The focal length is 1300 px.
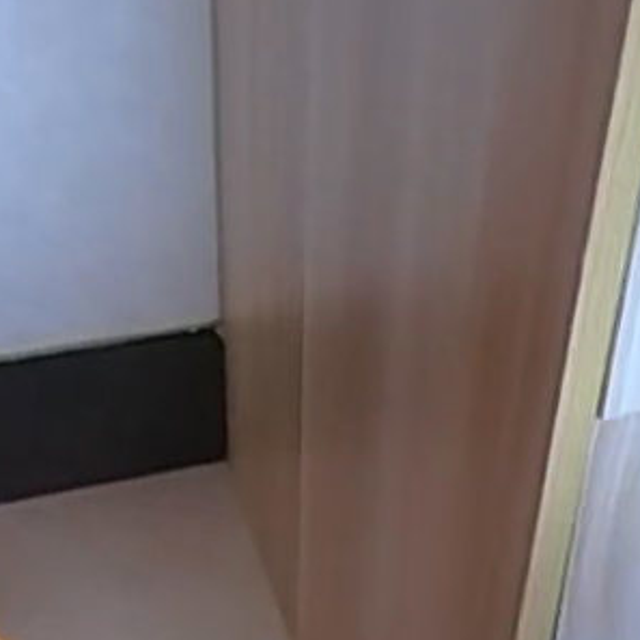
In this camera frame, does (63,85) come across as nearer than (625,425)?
No

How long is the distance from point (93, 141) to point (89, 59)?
0.215 ft

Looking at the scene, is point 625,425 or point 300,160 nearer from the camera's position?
point 625,425

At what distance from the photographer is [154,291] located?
1.113m

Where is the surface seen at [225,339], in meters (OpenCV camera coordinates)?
(-0.082, 0.017, 1.147)

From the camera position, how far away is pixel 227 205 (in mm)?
1066

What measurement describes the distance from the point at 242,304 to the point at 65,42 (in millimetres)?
255

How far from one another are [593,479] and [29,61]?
653 mm

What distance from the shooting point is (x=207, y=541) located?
117.6 cm

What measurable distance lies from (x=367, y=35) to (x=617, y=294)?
1.205 feet

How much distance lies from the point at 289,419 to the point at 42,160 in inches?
11.84

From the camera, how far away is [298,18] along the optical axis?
34.12 inches

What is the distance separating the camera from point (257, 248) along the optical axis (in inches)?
41.34

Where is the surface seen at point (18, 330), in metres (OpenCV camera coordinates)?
(-0.255, 0.010, 1.123)

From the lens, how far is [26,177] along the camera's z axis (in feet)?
3.452

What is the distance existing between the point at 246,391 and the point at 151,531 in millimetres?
163

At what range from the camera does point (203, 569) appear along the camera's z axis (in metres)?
1.161

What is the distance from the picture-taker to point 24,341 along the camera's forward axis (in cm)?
113.0

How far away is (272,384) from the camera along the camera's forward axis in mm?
1125

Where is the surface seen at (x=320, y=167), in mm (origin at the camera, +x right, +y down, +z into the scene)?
(0, -106, 909)
